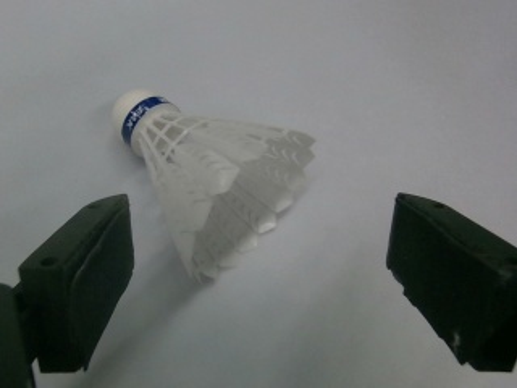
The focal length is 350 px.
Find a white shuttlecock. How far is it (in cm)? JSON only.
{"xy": [225, 165], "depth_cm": 10.3}
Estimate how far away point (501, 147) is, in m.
0.210
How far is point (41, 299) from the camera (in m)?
0.064
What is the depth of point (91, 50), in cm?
17.5
